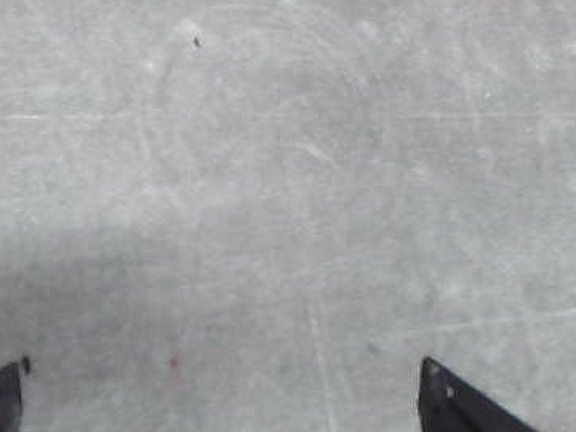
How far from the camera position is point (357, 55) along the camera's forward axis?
0.29m

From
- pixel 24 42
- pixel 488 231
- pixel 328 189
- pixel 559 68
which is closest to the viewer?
pixel 24 42

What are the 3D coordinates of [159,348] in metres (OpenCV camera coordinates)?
(-0.040, 0.041, 0.224)

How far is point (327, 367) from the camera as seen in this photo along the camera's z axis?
0.24 meters

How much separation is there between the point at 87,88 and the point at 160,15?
0.04 metres

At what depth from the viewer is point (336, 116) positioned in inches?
10.80

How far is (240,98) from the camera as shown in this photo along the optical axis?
10.25 inches

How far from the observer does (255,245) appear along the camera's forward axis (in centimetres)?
24.6

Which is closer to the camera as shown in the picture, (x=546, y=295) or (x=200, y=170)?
(x=200, y=170)

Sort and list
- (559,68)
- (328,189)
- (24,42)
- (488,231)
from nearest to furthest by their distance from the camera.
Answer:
(24,42) → (328,189) → (488,231) → (559,68)

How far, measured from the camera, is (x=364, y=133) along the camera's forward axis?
0.908 feet

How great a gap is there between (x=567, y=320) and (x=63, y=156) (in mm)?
197

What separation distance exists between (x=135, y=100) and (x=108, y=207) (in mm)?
40

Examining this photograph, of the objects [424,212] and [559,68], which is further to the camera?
[559,68]

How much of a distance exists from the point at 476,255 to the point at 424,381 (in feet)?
0.54

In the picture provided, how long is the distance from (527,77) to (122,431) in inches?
8.65

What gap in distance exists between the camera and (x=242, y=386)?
0.757ft

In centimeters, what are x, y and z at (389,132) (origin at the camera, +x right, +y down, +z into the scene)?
(3.9, -3.2, 28.2)

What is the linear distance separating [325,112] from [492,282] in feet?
0.29

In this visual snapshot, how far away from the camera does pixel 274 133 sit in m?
0.26

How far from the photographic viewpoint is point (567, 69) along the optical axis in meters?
0.33

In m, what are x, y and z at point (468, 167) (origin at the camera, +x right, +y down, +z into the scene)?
(0.070, -0.019, 0.292)
